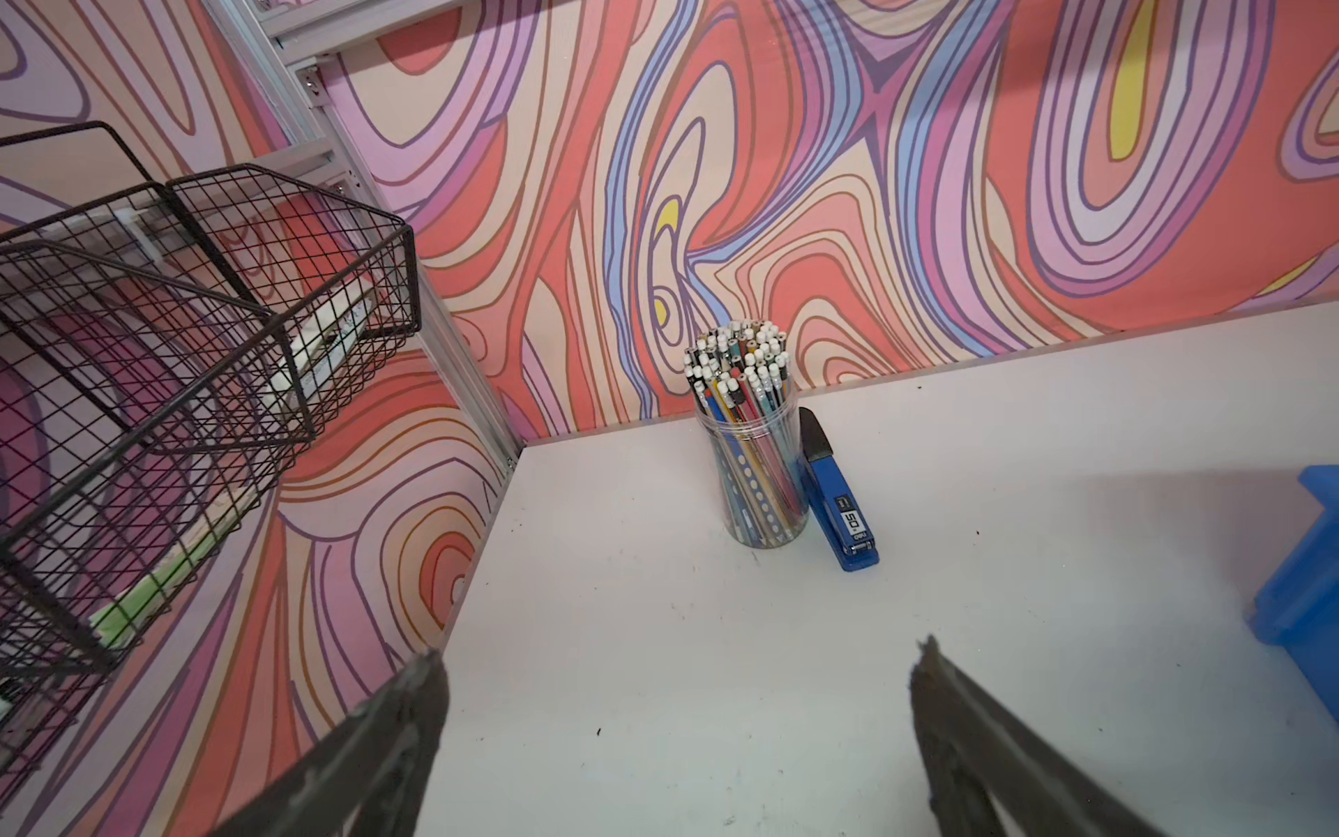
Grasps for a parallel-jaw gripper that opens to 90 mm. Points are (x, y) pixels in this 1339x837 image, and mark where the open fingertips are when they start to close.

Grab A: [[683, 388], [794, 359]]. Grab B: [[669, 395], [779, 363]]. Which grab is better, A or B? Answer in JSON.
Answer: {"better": "A", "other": "finger_hits_object"}

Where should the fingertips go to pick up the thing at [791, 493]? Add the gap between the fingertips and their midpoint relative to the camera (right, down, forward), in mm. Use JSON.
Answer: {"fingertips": [[684, 390], [799, 370]], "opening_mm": 90, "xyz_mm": [53, -23, 367]}

